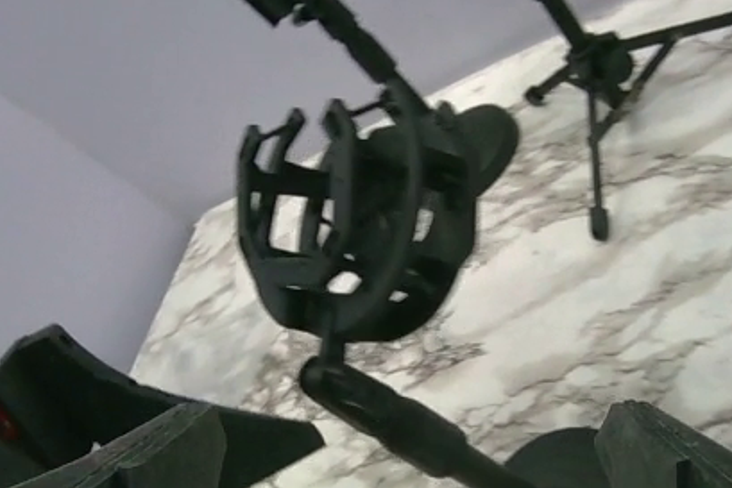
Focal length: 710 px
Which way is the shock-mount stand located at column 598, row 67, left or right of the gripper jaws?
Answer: right
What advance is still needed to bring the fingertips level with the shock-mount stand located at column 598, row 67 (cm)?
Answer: around 35.1 cm
